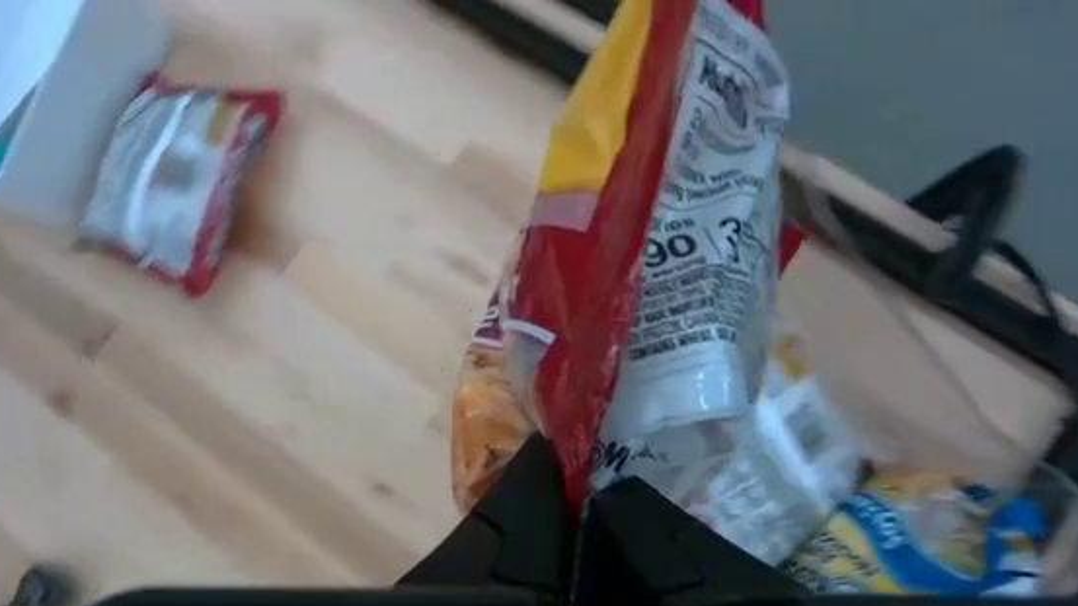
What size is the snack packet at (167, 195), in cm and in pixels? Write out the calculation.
Real span ≈ 13.1 cm
Edges: (139, 266), (210, 91)
Span in pixels = √((210 − 139)² + (266 − 91)²) = 189 px
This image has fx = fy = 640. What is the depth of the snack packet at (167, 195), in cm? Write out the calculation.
Distance from the camera = focal length × real span ÷ span in pixels = 640 × 13.1 ÷ 189 = 44.4 cm
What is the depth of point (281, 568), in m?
0.43
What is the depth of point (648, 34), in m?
0.10
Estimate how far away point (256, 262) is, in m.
0.46
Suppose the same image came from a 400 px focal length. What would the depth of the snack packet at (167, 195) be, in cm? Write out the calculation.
Distance from the camera = focal length × real span ÷ span in pixels = 400 × 13.1 ÷ 189 = 27.7 cm
